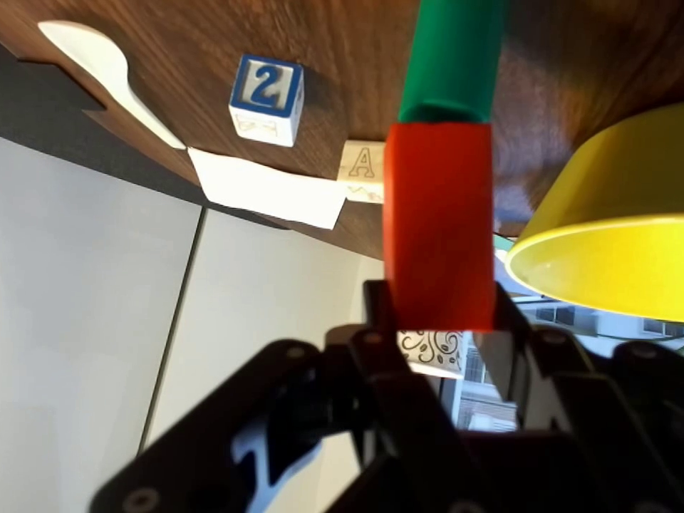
Tell me how far it is between the orange block at <439, 216> and pixel <151, 344>. Use a full sentence.
The actual distance between the orange block at <439, 216> and pixel <151, 344> is close to 163.4 cm.

Tell me how far it is between pixel <133, 484> and pixel <90, 363>. Use a full sentence.
The actual distance between pixel <133, 484> and pixel <90, 363> is close to 164.8 cm.

Tell me how far it is between pixel <144, 286> and pixel <223, 239>. Use a full sentence.
The actual distance between pixel <144, 286> and pixel <223, 239> is close to 28.9 cm.

Tell me how far it is between pixel <531, 435> and pixel <368, 304>. Use a full sentence.
The actual distance between pixel <531, 435> and pixel <368, 304> is close to 6.4 cm.

From where the camera is, is pixel <151, 344> the more distant one compared to pixel <368, 304>? Yes or no?
Yes.

From the camera's point of view, which is nearer: pixel <90, 363> or the orange block at <439, 216>? Use a full sentence.
In the depth comparison of pixel <90, 363> and the orange block at <439, 216>, the closer one is the orange block at <439, 216>.

How much distance separates the camera from pixel <531, 435>? Tell me briefly.
The distance between the lens and pixel <531, 435> is 9.6 cm.

